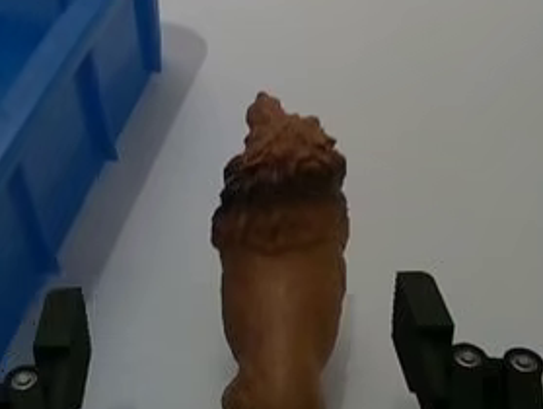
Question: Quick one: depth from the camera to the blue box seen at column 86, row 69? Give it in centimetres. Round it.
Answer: 22 centimetres

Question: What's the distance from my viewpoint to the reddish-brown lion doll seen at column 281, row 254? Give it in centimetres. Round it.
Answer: 18 centimetres

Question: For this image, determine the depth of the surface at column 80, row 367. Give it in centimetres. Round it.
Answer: 16 centimetres

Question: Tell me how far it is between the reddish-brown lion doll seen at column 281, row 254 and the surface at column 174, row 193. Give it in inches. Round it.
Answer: 3 inches

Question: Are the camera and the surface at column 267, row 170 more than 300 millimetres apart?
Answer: no

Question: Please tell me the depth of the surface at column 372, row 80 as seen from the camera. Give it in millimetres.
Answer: 299 millimetres

